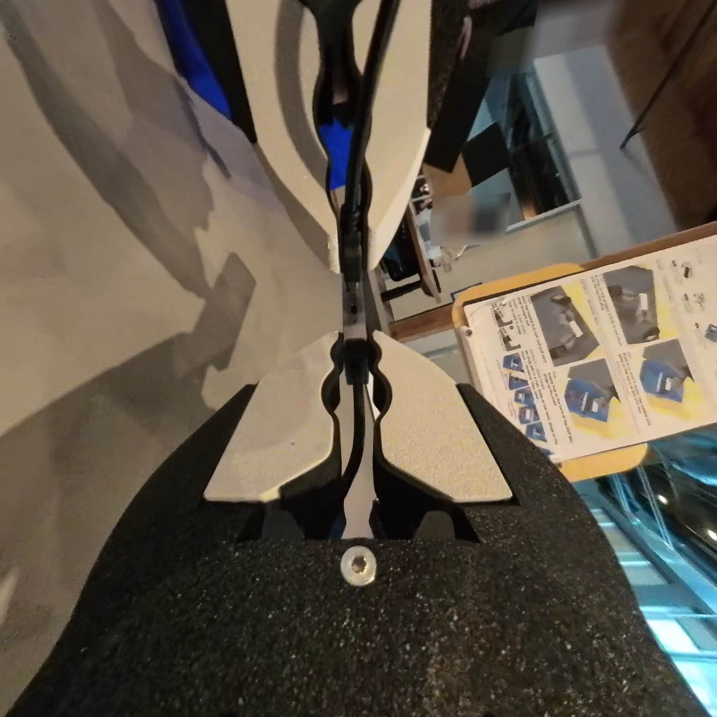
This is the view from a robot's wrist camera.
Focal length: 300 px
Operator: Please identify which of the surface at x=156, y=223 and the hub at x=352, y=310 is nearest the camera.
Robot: The hub at x=352, y=310.
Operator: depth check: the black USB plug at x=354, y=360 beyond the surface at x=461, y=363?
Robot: Nope.
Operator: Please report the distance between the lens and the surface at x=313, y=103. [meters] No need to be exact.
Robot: 0.11 m.
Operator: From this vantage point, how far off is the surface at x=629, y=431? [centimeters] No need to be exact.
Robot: 47 cm.
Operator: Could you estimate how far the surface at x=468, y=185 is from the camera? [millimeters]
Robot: 1781 mm.
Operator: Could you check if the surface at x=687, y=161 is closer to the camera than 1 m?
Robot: Nope.
